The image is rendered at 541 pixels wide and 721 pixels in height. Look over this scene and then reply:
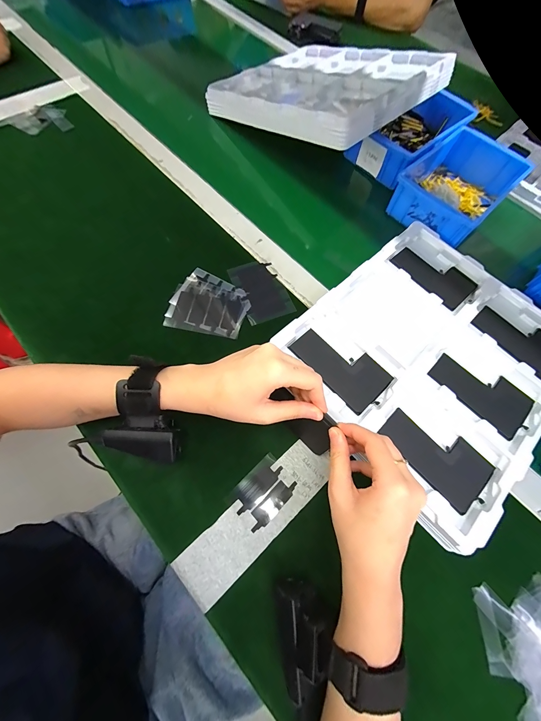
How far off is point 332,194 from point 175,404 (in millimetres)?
501

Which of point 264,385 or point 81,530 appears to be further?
point 81,530

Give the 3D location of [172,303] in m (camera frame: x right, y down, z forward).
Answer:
(-0.127, -0.073, 0.354)

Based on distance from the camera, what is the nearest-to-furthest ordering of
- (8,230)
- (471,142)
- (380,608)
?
1. (380,608)
2. (8,230)
3. (471,142)

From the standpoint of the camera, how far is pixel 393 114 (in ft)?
1.318

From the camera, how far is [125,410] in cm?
24.3

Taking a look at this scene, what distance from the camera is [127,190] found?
432 millimetres

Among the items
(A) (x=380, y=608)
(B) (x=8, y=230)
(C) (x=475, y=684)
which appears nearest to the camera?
(A) (x=380, y=608)

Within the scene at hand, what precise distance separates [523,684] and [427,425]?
0.223 m

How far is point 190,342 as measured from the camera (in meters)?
0.337

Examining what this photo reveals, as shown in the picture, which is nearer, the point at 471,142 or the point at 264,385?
the point at 264,385

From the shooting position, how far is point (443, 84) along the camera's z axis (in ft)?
1.456

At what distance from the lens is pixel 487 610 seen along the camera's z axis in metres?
0.255

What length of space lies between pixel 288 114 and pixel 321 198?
0.157 m

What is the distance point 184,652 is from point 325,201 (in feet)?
2.371

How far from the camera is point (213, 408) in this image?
23.5cm

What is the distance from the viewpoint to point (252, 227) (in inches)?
15.86

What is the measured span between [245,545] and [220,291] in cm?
29.0

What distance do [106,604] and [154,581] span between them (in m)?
0.090

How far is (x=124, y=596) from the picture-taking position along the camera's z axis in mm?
355

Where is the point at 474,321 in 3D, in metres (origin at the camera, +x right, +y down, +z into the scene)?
(0.262, -0.050, 0.352)

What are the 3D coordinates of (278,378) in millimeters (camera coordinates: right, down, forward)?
(6, 15, 222)

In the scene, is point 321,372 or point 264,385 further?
point 321,372
